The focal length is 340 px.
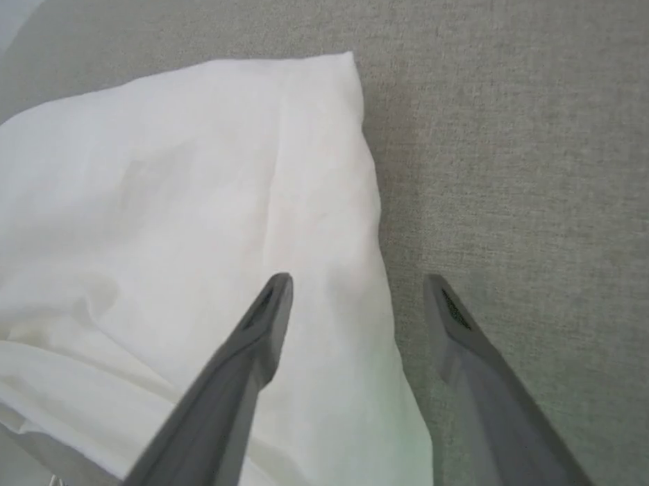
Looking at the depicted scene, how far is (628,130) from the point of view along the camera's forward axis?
0.112 m

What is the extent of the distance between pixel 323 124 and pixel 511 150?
7.5 centimetres

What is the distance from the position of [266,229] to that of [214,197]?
3.2cm

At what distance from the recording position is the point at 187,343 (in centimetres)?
15.7

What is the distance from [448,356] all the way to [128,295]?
0.157 metres

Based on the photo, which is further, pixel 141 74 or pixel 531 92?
pixel 141 74

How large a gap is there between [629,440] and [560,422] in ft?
0.067

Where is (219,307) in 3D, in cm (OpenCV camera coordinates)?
(-4.5, 2.8, 15.2)

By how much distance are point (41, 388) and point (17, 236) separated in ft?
0.278

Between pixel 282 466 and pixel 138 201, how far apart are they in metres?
0.137

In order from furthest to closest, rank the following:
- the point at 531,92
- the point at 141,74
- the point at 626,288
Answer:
the point at 141,74, the point at 531,92, the point at 626,288

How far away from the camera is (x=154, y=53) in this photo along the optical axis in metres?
0.254

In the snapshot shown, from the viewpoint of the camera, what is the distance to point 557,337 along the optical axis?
0.356 feet

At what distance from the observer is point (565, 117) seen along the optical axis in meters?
0.123

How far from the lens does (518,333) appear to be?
114mm

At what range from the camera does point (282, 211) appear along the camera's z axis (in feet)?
0.458

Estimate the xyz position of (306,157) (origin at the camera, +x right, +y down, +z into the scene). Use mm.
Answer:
(-7, -34, 135)

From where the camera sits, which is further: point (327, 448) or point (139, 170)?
point (139, 170)

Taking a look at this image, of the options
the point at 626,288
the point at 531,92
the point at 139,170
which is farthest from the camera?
the point at 139,170

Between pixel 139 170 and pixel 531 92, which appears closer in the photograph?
pixel 531 92

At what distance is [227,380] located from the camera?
73 millimetres

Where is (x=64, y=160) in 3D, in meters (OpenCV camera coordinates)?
(-0.141, -0.045, 0.197)

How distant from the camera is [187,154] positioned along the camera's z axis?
0.164 metres
